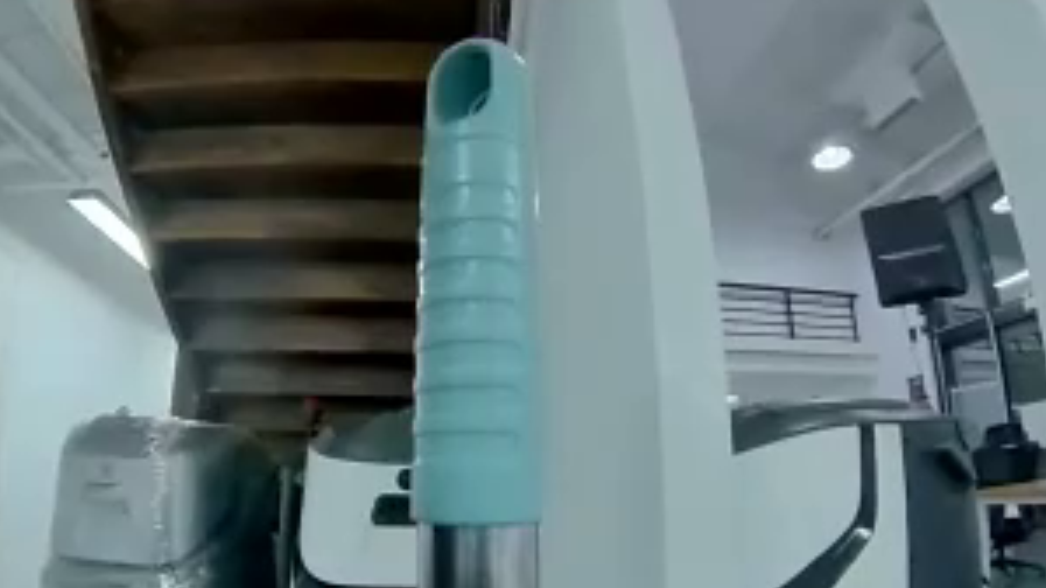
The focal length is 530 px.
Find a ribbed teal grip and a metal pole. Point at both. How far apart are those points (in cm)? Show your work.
Ribbed teal grip: pixel (474, 281), depth: about 9.8 cm
Metal pole: pixel (481, 572), depth: about 8.9 cm
Offset in the image plane: about 5.2 cm
Depth offset = 9.8 - 8.9 = 0.9 cm
Total distance = sqrt(offset in the image plane^2 + depth offset^2) = sqrt(5.2^2 + 0.9^2) = 5.3 cm
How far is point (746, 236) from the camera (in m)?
6.523
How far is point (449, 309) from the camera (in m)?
0.097
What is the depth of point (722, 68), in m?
5.012
